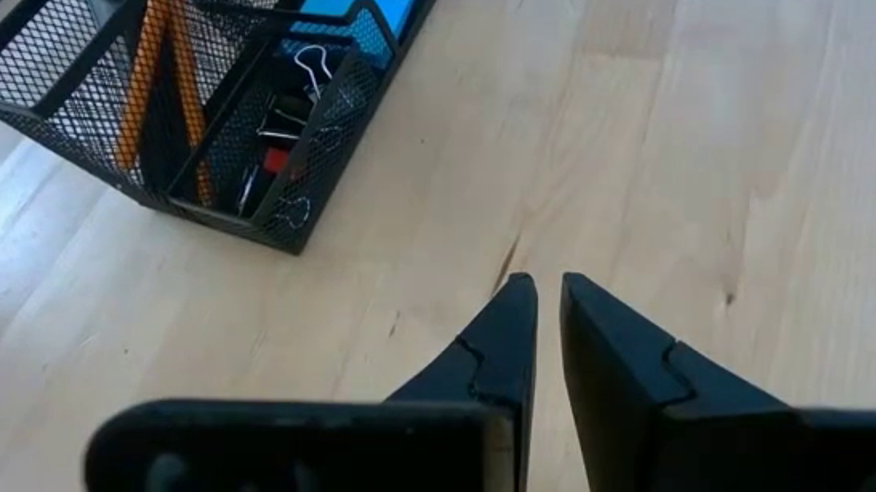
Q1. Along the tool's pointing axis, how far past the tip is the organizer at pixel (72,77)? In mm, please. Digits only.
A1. 100

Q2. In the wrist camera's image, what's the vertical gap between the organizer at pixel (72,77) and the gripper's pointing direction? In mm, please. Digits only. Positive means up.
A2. 36

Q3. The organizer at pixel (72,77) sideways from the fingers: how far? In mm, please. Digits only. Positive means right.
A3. -165

